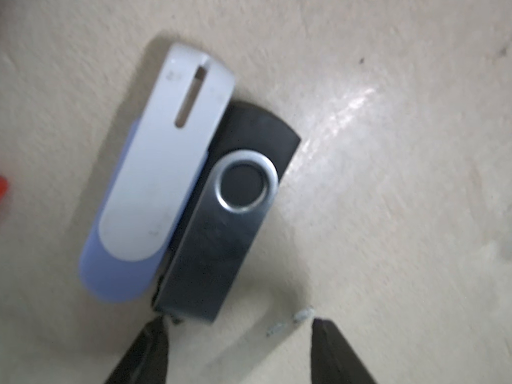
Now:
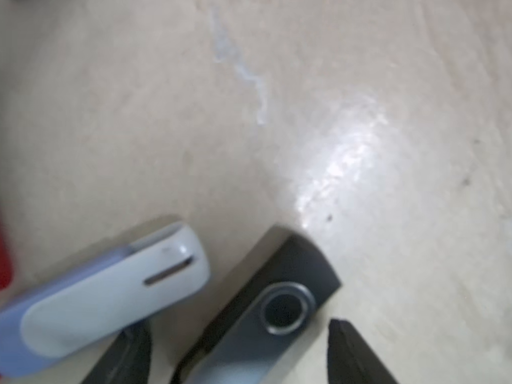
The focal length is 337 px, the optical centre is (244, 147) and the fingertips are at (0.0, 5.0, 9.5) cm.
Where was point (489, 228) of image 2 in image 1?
out of view
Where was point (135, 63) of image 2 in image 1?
out of view
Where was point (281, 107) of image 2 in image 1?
out of view
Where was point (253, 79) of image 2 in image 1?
out of view
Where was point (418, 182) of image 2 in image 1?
[457, 40]
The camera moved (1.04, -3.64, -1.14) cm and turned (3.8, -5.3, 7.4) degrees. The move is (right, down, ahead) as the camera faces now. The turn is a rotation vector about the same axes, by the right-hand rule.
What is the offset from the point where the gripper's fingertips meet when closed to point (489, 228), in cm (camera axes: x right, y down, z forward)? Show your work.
Match in image 1: out of view, so can't triangulate
Estimated depth ~ 10.0 cm
Right of the camera = (x - centre x) * depth / focal length = (489 - 244) * 10.0 / 337 = 7.3 cm
Down from the camera = (y - centre y) * depth / focal length = (228 - 147) * 10.0 / 337 = 2.4 cm
From the fingertips = (right, down, depth) - fingertips = (7.3, 2.4, 10.0) - (0.0, 5.0, 9.5) = (7.3, -2.6, 0.5) cm
Would the fingertips close on that exact spot? no
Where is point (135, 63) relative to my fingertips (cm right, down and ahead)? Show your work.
Match in image 1: out of view, so can't triangulate
Estimated depth ~ 7.8 cm
Right of the camera = (x - centre x) * depth / focal length = (135 - 244) * 7.8 / 337 = -2.5 cm
Down from the camera = (y - centre y) * depth / focal length = (63 - 147) * 7.8 / 337 = -1.9 cm
From the fingertips = (right, down, depth) - fingertips = (-2.5, -1.9, 7.8) - (0.0, 5.0, 9.5) = (-2.5, -6.9, -1.7) cm
Would the fingertips close on that exact spot? no
